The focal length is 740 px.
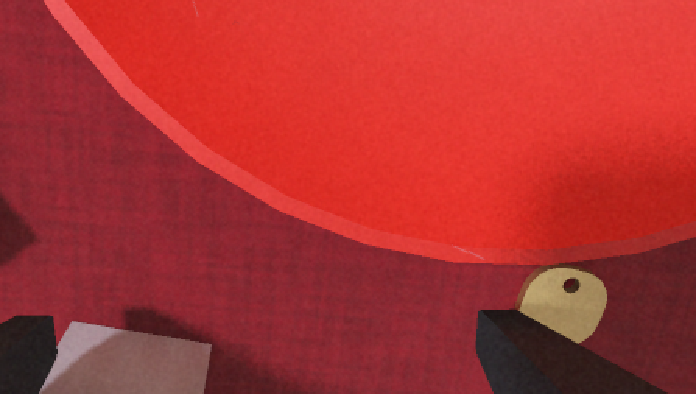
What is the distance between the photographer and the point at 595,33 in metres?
0.159

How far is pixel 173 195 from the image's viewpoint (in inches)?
6.65

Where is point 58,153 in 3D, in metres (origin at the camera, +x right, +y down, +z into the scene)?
(-0.066, -0.010, 0.164)

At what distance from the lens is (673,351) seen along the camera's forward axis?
7.59 inches

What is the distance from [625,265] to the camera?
7.28 inches

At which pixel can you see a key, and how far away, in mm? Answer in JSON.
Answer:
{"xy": [562, 302], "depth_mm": 183}

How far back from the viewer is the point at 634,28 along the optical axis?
0.520ft

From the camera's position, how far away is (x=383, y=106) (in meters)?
0.150

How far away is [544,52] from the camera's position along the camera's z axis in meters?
0.159

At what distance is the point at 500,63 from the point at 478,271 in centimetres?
5.1

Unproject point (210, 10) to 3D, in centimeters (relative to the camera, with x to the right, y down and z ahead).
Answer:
(-2.6, -3.5, 13.9)

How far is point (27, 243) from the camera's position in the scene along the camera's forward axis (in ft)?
0.553
